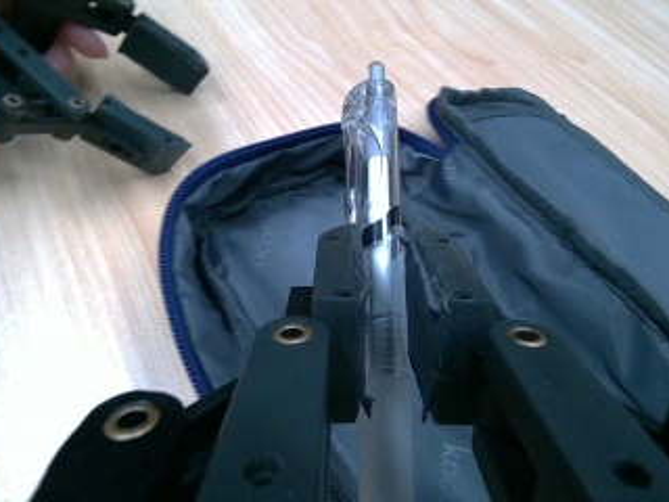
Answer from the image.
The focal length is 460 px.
What's the straight distance from the spot at [339, 93] over to the pen located at [375, 157]?
About 157 mm apart.

What's the straight distance from the spot at [67, 67] over to the spot at [396, 222]?
About 207 mm apart.

What's the straight distance from the spot at [465, 149] over to the spot at [168, 162]?
About 133 mm apart.

What's the straight distance from the spot at [427, 287] over to the spot at [655, 160]?
About 238 mm apart.

what depth is the pen located at [375, 157] at
About 119 mm from the camera.

Out of the spot at [655, 160] and the spot at [427, 287], which is closer in?
The spot at [427, 287].

Estimate depth: the spot at [396, 222].
Estimated at 111 mm.

